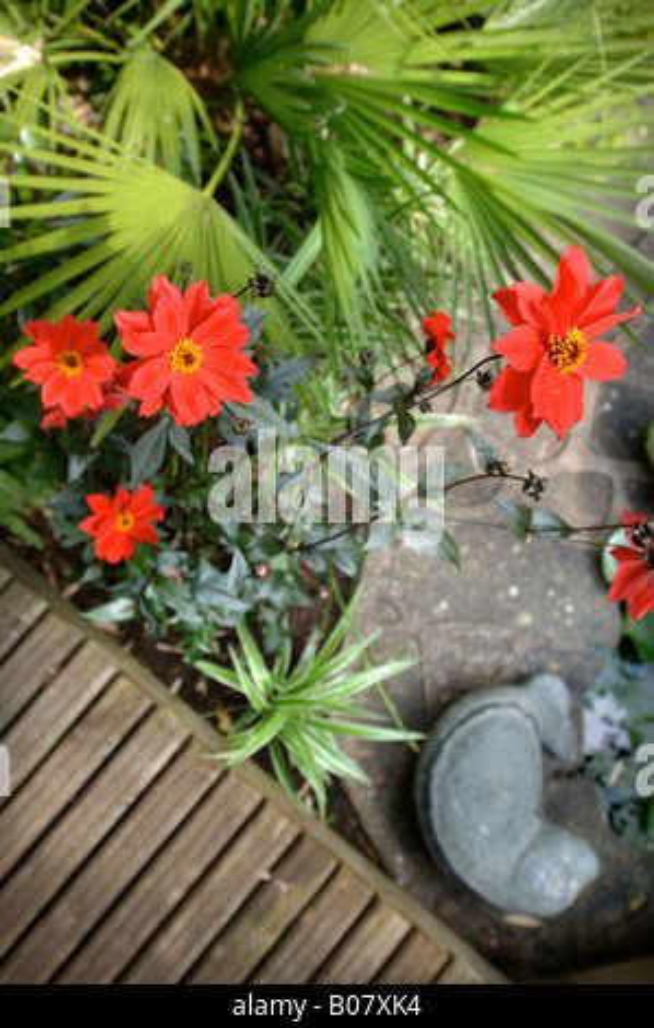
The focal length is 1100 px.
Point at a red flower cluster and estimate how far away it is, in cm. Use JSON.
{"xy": [556, 346], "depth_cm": 61.5}
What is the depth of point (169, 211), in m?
0.803
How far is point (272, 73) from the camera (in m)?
0.901
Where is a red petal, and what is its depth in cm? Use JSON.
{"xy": [556, 396], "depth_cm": 62.0}
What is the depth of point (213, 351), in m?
0.640
